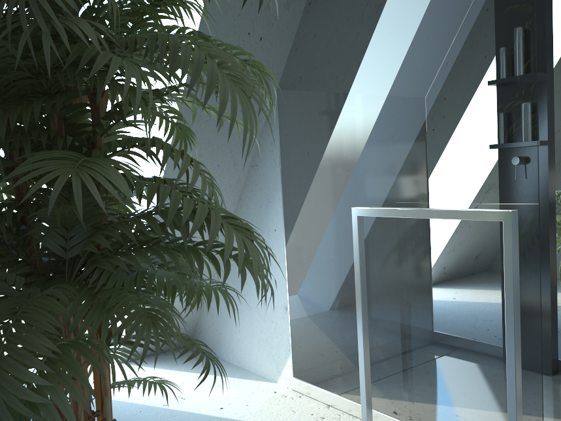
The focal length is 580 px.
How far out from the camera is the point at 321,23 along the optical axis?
2282 mm

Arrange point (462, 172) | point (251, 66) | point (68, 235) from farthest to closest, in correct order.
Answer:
1. point (462, 172)
2. point (251, 66)
3. point (68, 235)

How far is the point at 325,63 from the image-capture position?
7.50 feet

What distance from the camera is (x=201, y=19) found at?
217 cm

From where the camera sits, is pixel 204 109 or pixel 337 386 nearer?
pixel 204 109

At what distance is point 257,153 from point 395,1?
1.00 meters

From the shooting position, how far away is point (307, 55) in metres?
2.37

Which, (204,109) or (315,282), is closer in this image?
(204,109)

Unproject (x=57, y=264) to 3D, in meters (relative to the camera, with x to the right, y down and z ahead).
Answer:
(-0.45, 0.11, 1.18)

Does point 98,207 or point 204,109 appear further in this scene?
point 204,109

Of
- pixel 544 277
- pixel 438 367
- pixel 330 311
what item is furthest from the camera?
pixel 544 277

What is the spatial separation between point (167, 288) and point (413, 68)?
48.6 inches

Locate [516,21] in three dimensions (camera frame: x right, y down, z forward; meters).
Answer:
(0.66, -0.53, 1.62)

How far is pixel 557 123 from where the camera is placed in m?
2.56

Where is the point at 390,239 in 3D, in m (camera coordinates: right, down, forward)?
(0.40, 0.11, 2.08)

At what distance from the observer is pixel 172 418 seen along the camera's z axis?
2419 mm

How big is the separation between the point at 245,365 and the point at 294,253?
0.78m

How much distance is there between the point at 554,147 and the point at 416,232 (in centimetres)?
104

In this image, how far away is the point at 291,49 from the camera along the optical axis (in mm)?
2449

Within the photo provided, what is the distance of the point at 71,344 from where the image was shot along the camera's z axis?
0.94 meters

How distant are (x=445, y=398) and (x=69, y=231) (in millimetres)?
1398

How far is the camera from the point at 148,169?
266 centimetres

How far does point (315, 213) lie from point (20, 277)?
1.52 metres
